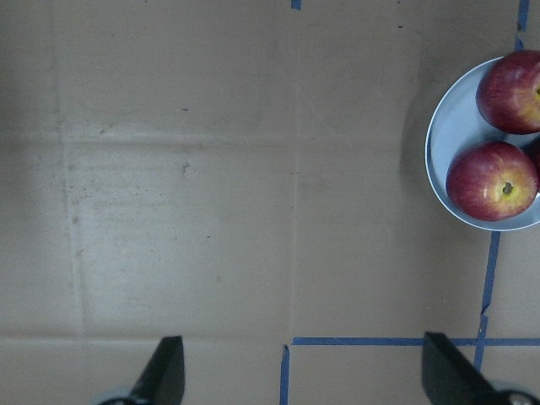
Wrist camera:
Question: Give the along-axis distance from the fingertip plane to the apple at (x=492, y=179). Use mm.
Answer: 210 mm

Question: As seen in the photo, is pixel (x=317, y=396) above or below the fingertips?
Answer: below

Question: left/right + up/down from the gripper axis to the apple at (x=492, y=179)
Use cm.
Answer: 19.3 cm right, 6.1 cm up

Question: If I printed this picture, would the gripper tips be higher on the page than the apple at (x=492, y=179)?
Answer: no

